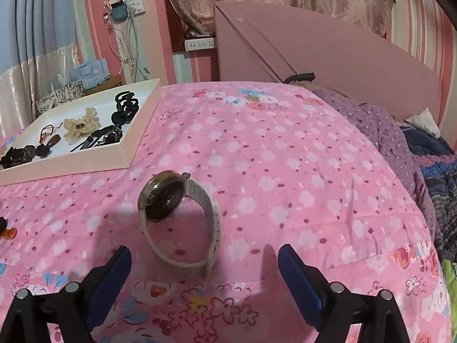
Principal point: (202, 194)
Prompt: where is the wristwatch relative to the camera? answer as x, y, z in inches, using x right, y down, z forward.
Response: (-1.2, 0.1, 5.5)

